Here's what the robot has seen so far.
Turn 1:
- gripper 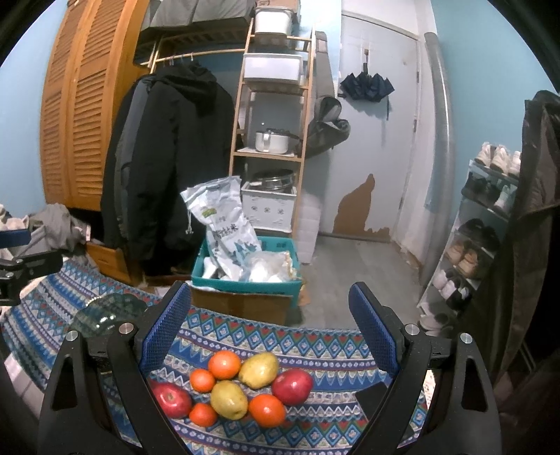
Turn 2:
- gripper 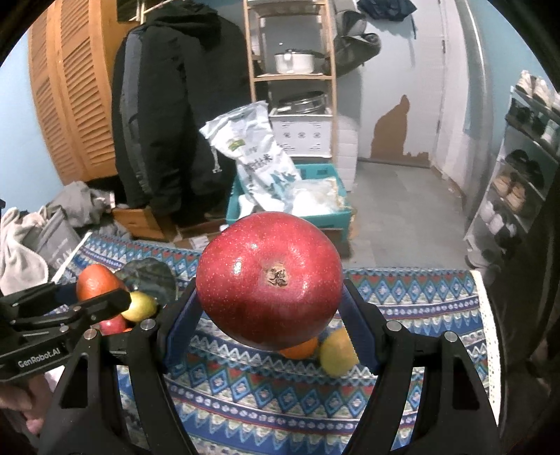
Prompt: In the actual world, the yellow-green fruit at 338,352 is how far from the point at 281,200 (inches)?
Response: Around 18.2 in.

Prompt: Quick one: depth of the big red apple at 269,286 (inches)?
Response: Around 3.2 in.

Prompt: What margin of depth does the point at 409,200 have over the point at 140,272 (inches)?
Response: Around 27.4 in.

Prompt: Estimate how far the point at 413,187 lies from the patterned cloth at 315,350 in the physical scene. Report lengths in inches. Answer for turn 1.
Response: Around 64.7 in.

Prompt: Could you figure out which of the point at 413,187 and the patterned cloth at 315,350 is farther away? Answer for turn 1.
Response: The point at 413,187.

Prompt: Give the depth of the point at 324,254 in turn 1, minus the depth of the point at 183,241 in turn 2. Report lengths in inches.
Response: 27.3 in.

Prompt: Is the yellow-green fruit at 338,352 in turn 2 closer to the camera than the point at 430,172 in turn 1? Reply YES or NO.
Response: YES.

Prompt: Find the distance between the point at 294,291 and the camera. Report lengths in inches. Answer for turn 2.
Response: Around 3.2 in.

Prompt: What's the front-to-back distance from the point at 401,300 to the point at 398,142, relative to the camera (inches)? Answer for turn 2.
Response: Around 41.2 in.

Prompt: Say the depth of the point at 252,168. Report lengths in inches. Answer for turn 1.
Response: Around 44.5 in.

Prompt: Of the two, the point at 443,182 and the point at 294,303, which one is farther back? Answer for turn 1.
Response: The point at 443,182.

